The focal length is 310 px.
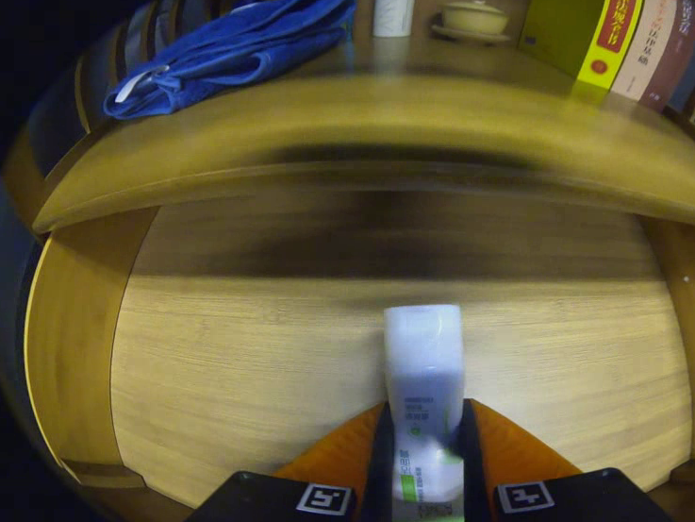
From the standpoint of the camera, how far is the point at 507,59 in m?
0.191

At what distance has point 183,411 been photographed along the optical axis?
0.655 feet

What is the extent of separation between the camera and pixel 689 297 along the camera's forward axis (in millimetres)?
152

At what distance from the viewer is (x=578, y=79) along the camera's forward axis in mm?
178

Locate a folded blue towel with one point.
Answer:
(233, 48)

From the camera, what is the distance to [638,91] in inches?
6.06

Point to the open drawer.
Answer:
(242,360)

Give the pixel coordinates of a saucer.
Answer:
(469,36)
